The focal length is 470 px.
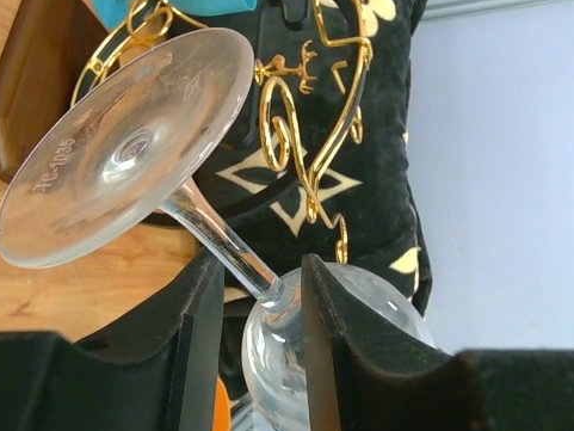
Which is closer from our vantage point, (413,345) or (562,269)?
(413,345)

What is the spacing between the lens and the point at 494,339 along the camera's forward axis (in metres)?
0.819

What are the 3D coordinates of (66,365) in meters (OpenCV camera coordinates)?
(-0.018, 0.012, 0.037)

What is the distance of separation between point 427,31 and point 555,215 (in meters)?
0.404

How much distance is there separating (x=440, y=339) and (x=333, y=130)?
24.92 inches

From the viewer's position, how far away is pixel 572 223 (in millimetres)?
802

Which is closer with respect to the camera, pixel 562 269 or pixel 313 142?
pixel 313 142

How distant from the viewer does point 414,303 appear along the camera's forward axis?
79.3 cm

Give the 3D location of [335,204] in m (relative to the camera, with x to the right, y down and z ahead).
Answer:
(0.064, -0.014, 0.621)

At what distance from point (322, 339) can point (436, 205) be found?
2.693 feet

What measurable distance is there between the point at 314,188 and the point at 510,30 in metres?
0.720

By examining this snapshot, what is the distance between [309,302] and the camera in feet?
0.368

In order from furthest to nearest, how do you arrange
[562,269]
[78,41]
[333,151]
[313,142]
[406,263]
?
1. [562,269]
2. [406,263]
3. [313,142]
4. [78,41]
5. [333,151]

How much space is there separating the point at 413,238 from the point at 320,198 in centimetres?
18.0

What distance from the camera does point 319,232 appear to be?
0.622 metres

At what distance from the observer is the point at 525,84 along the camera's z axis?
0.836 meters

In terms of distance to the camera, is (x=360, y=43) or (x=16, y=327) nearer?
(x=360, y=43)

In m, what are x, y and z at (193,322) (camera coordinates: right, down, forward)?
(-0.018, 0.021, 0.089)

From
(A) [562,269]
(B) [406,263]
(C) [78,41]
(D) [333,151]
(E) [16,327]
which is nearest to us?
(D) [333,151]

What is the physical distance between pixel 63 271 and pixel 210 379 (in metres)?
0.382

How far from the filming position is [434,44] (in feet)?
2.889

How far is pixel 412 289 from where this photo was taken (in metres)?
0.734

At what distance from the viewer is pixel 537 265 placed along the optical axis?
81.0 cm
